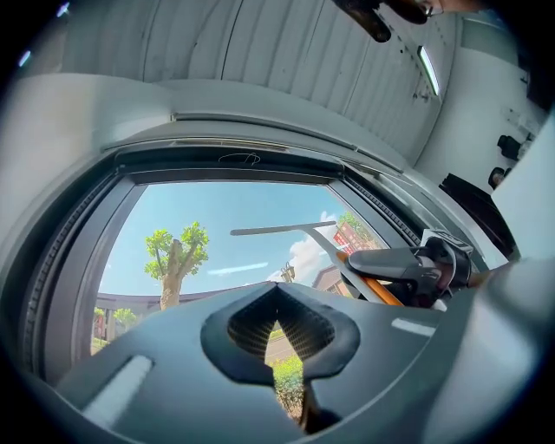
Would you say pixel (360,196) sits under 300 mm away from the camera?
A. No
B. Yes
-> A
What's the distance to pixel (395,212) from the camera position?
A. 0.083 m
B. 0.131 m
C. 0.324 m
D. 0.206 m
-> C
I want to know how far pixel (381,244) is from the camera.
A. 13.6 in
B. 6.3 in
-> A
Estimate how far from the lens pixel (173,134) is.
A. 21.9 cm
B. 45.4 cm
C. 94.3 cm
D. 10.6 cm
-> A
